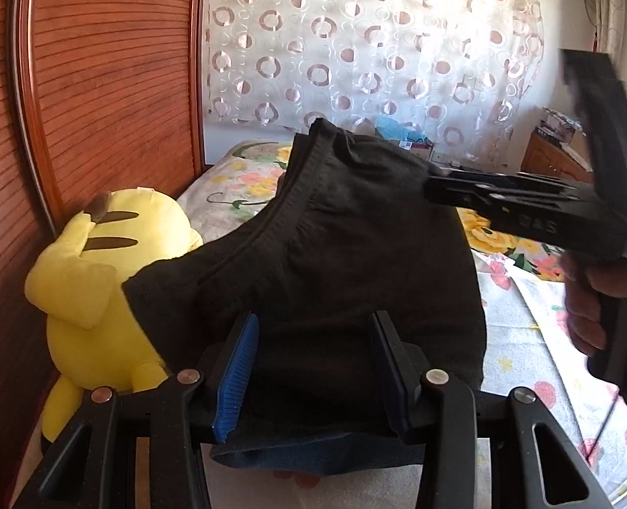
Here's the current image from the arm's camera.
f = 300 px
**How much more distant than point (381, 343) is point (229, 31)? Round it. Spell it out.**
One hundred forty-five centimetres.

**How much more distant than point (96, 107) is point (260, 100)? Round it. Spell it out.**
One hundred thirty-six centimetres.

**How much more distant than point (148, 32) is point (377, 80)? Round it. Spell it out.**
One hundred fourteen centimetres.

